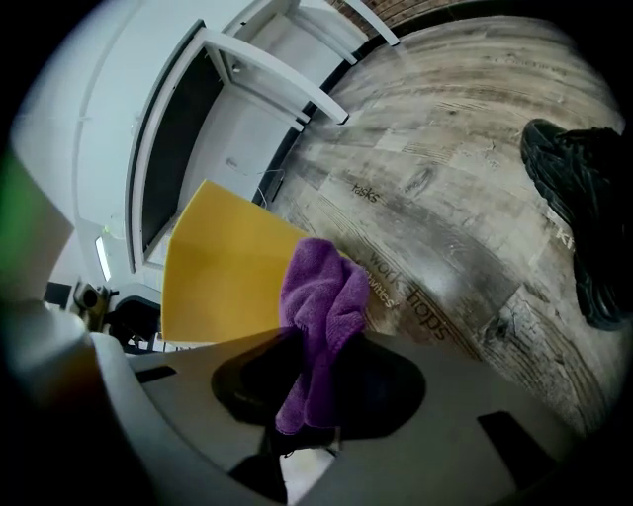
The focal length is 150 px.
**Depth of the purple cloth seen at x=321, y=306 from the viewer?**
Approx. 8.3 cm.

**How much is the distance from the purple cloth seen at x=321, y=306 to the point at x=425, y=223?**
Approx. 23.6 cm.

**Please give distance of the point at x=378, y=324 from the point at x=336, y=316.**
Approx. 21.2 cm.

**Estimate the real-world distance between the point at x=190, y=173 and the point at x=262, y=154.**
Approx. 62.4 cm.

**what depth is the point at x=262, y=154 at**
Approx. 106.4 cm.

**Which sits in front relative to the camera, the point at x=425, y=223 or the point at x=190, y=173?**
The point at x=425, y=223.

